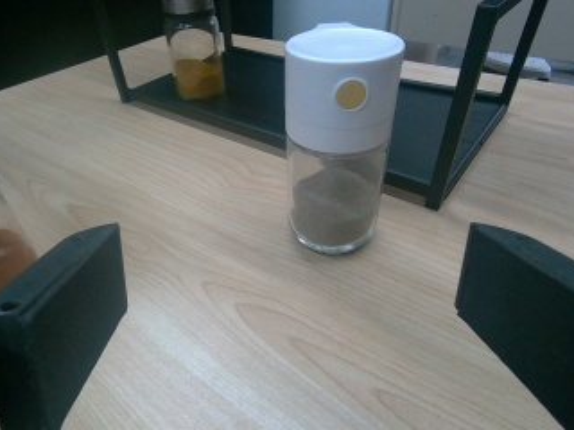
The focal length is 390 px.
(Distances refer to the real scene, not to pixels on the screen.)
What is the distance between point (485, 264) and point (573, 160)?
0.34m

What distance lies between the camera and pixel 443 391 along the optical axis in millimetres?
196

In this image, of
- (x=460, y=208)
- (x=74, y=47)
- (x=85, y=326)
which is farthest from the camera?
(x=74, y=47)

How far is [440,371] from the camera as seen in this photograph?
20.5 cm

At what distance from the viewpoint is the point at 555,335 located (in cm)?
7.5

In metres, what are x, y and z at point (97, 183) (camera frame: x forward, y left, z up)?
(0.348, 0.175, 0.029)

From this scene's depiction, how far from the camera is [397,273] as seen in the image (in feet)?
0.85

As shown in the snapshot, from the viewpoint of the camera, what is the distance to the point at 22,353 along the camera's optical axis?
58mm

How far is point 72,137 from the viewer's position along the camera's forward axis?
427 mm

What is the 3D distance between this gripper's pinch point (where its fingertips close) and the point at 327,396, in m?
0.12

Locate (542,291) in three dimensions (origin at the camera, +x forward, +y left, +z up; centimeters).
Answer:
(7.7, -4.8, -1.4)

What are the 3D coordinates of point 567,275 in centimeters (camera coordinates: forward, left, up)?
(7.5, -5.1, -1.1)

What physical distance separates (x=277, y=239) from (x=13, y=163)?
0.987 feet

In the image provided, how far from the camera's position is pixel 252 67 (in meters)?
0.55

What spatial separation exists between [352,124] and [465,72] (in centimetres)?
9.3

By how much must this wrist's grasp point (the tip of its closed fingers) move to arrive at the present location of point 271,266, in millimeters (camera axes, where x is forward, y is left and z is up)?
(151, 11, -28)

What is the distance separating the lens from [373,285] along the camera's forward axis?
0.821ft

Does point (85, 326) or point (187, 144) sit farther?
point (187, 144)

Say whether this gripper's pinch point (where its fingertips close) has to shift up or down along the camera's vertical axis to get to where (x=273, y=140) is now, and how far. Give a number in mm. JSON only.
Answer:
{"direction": "up", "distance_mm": 80}

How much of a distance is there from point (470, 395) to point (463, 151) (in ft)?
0.75

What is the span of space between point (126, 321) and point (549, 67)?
236.8 cm

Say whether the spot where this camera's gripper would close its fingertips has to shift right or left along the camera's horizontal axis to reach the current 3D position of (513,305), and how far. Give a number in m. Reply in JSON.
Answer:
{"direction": "right", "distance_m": 0.047}

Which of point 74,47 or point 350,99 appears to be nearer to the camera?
point 350,99

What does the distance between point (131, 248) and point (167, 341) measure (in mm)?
86

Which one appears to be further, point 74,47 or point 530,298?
point 74,47

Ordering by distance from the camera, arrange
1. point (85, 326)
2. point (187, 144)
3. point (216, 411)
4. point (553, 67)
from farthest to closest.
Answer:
point (553, 67)
point (187, 144)
point (216, 411)
point (85, 326)

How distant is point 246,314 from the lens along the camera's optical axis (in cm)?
23.3
